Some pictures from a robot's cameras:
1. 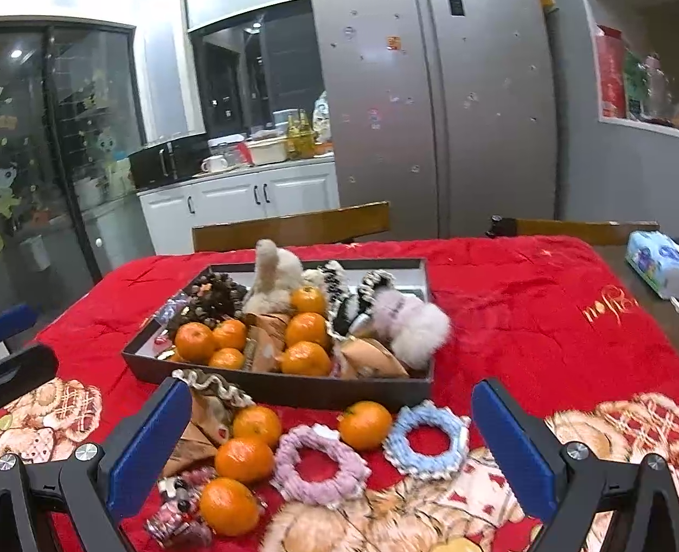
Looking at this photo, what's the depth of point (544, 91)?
958 mm
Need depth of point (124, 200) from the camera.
1880 mm
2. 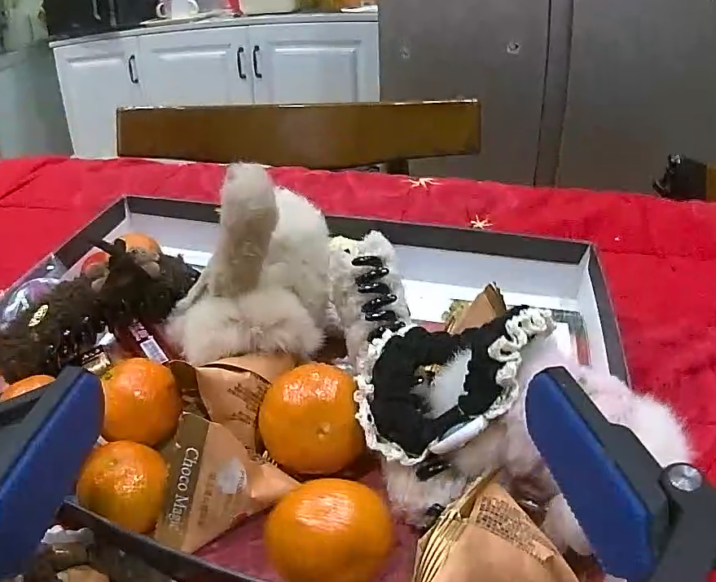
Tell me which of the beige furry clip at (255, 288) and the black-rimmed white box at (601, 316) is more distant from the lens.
The black-rimmed white box
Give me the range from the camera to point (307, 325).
206 mm
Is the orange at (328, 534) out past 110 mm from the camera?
Yes
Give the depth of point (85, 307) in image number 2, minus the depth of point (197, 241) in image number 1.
-553 mm
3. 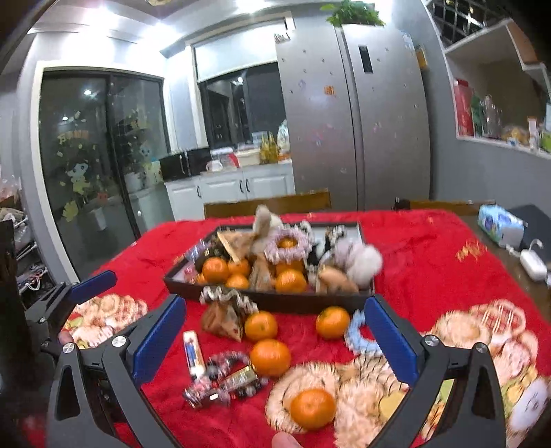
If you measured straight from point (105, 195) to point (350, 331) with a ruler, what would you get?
1956 mm
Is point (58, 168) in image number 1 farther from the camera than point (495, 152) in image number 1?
Yes
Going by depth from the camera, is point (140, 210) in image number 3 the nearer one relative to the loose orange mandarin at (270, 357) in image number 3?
No
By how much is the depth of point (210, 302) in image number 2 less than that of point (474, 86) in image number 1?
810 mm
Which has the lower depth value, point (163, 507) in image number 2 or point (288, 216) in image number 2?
Point (163, 507) in image number 2
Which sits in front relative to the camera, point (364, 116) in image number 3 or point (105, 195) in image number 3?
Point (364, 116) in image number 3
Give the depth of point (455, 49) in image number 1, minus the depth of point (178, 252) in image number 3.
490 mm
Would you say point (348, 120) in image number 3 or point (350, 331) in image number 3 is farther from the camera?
Point (348, 120) in image number 3
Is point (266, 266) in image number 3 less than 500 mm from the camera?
Yes
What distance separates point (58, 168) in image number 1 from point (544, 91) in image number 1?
2352 mm
